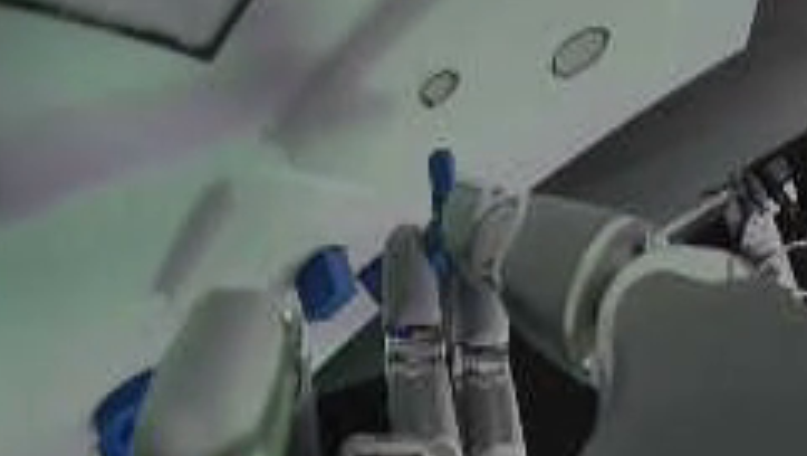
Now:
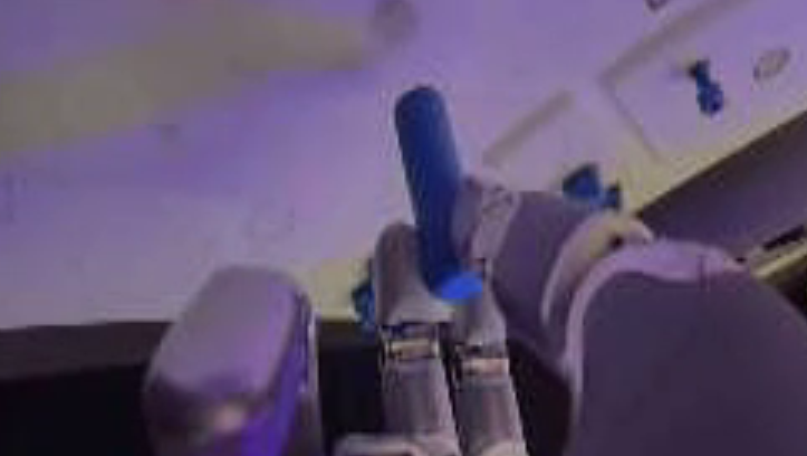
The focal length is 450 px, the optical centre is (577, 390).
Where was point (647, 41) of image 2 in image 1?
[323, 77]
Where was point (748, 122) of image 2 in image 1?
[574, 127]
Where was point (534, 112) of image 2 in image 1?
[194, 225]
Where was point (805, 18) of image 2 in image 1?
out of view
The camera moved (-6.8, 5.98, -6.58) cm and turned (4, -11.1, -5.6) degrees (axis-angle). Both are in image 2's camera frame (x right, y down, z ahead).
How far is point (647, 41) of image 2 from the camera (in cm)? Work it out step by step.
Match in image 1: (323, 77)
Lens distortion: too large to triangulate
Depth: about 17.0 cm
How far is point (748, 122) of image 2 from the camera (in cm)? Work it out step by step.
Match in image 1: (574, 127)
Lens distortion: too large to triangulate
Depth: about 27.1 cm
